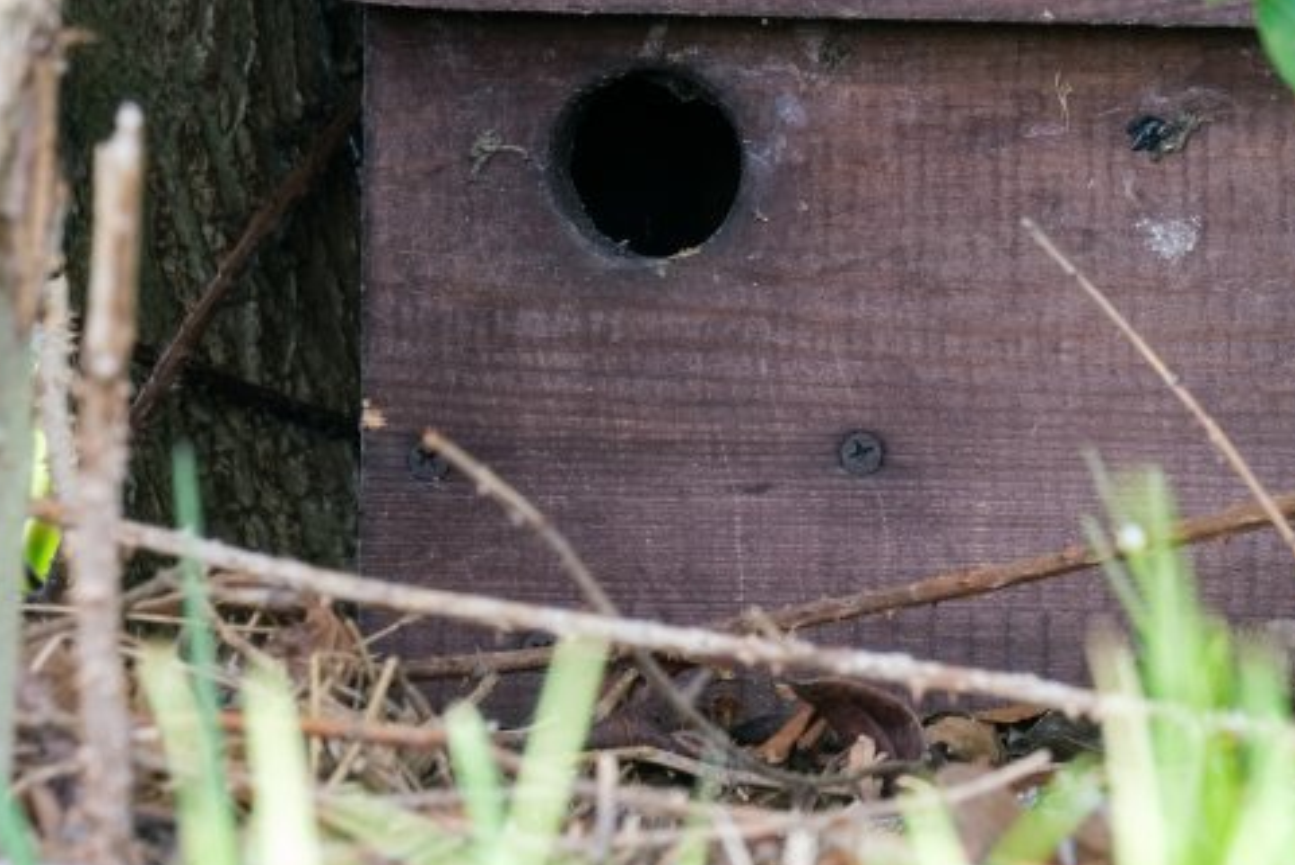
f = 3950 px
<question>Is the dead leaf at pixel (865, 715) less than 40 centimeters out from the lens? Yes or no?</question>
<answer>No.</answer>
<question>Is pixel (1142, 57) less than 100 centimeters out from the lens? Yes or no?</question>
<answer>Yes.</answer>
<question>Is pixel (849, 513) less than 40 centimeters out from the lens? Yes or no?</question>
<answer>No.</answer>
